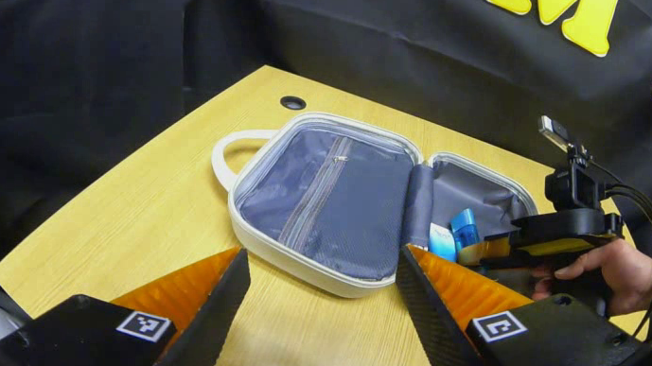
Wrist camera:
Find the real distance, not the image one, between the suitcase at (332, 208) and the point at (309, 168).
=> It's about 7.6 cm.
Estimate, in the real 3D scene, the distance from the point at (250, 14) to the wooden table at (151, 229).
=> I get 58.5 cm.
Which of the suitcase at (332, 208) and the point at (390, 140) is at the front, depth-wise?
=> That's the suitcase at (332, 208).
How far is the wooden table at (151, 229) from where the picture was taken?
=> The wooden table at (151, 229) sits about 30.8 cm away.
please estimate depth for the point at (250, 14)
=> That's 58.7 cm.
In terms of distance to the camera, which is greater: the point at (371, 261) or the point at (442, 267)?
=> The point at (371, 261) sits farther back.
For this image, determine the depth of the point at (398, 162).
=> It's 44.2 cm away.
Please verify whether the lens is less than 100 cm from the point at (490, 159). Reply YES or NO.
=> YES
